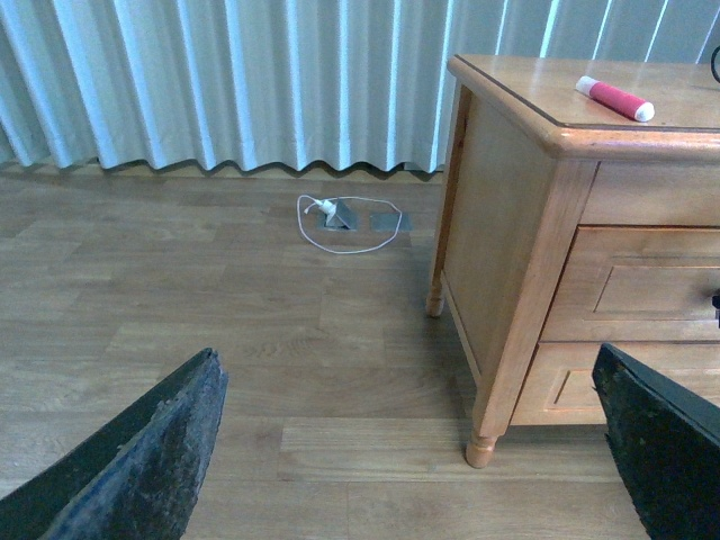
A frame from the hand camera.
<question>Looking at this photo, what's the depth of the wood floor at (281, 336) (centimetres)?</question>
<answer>approx. 90.2 cm</answer>
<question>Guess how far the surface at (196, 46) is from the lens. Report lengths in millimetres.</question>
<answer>approx. 1335 mm</answer>
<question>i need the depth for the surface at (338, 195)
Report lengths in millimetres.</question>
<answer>approx. 1462 mm</answer>
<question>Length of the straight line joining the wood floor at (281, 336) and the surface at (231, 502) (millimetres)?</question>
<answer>approx. 344 mm</answer>
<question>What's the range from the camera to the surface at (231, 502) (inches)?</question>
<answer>approx. 24.2 in</answer>
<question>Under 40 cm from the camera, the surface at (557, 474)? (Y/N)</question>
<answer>N</answer>
